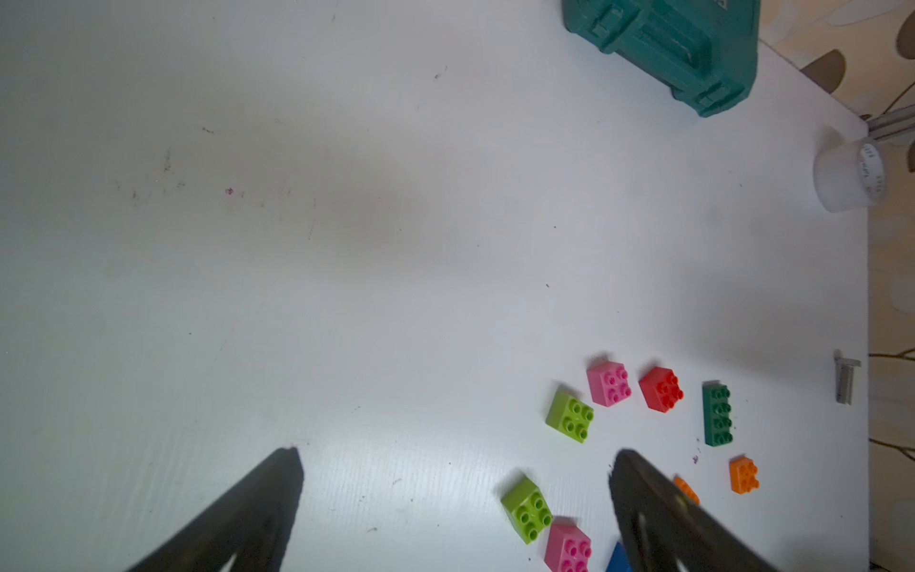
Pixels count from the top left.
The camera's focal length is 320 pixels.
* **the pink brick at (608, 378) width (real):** 0.036 m
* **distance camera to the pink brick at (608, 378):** 0.303 m
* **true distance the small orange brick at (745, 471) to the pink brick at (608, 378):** 0.255 m
